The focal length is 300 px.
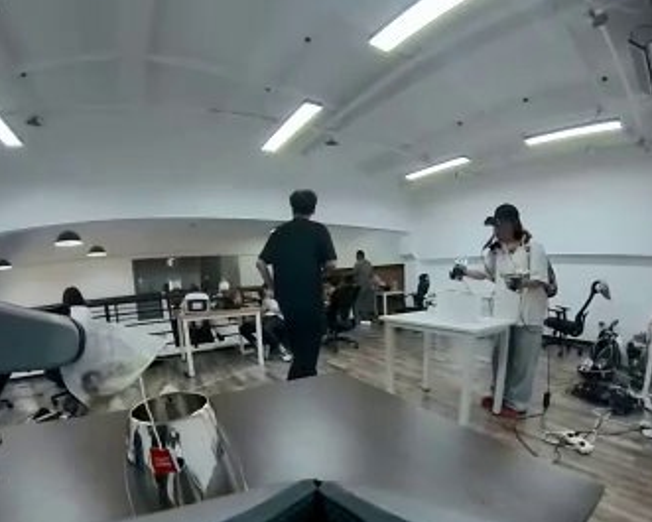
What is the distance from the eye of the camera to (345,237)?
6.67 meters

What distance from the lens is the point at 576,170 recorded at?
390.8 cm

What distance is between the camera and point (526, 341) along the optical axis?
6.414 ft

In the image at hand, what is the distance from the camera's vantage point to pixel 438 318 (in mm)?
2177

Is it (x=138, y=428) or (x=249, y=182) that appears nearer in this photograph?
(x=138, y=428)

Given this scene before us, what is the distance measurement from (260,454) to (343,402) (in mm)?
280

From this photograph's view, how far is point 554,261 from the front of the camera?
164.95 inches

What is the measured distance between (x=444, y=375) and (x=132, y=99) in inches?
204.04

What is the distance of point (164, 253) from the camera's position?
5585 mm

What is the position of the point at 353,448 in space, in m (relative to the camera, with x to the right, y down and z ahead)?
(0.052, 0.337, 0.468)

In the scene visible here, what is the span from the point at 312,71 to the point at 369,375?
3.63 metres

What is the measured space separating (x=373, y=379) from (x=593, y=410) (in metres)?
2.12

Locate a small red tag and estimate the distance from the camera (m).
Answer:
[154, 457], 0.240 m

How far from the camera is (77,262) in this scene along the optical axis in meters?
4.95

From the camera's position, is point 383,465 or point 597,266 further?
point 597,266

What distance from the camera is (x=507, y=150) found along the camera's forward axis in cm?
461.4

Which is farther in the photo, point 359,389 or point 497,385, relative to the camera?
point 497,385

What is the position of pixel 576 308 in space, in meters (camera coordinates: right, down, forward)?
(3.918, 0.522, 3.861)
